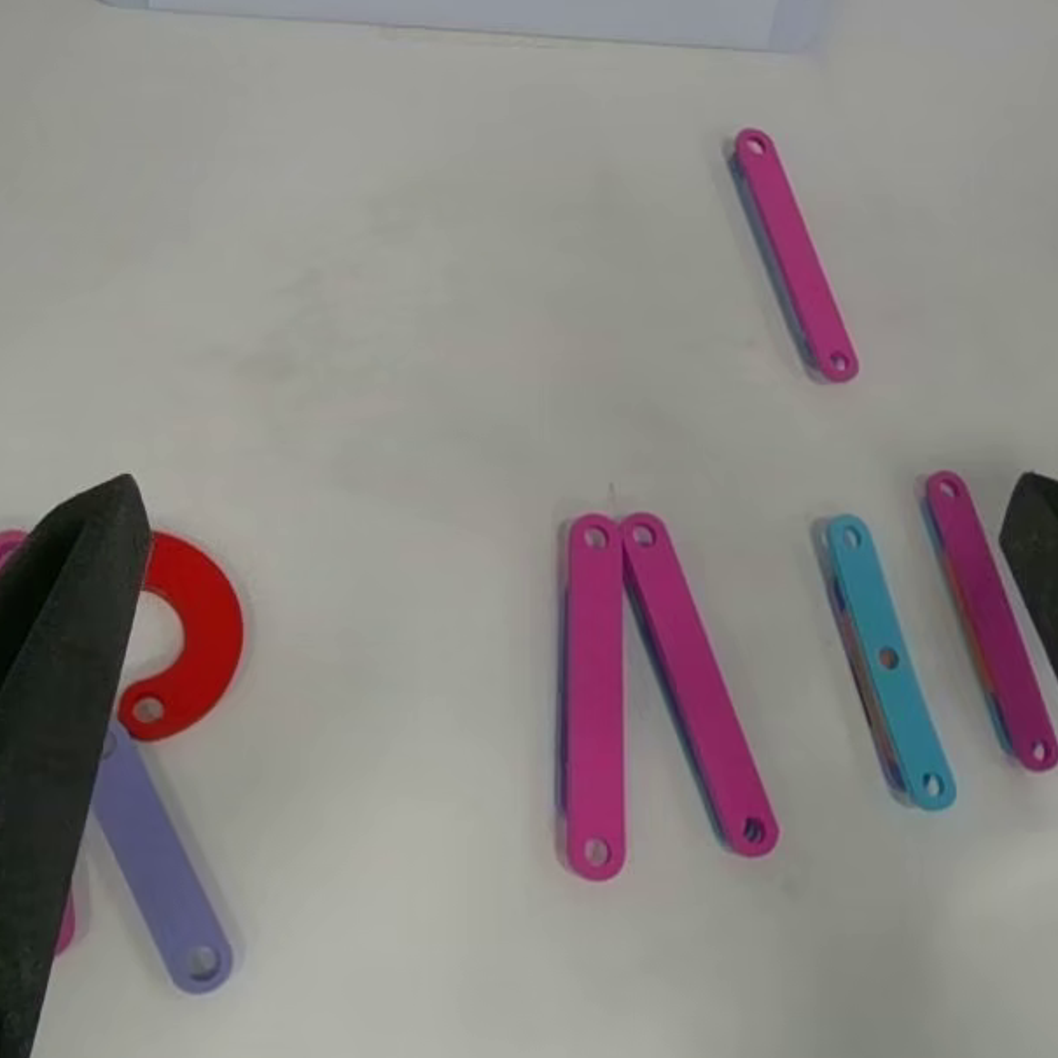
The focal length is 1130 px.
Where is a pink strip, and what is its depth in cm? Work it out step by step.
Location: (971, 569)
Endpoints: (939, 471), (1039, 770)
Span in pixels = sqrt((1039 - 939)**2 + (770 - 471)**2) = 315 px
Actual span ~ 12.8 cm
Distance = focal length * actual span / span in pixels = 1130 * 12.8 / 315 = 45.9 cm
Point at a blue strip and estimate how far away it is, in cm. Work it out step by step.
Location: (908, 744)
Endpoints: (834, 519), (930, 808)
Span in pixels = sqrt((930 - 834)**2 + (808 - 519)**2) = 305 px
Actual span ~ 11.6 cm
Distance = focal length * actual span / span in pixels = 1130 * 11.6 / 305 = 43.0 cm
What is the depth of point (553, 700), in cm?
39.4
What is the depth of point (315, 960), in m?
0.338
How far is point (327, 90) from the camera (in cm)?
46.1
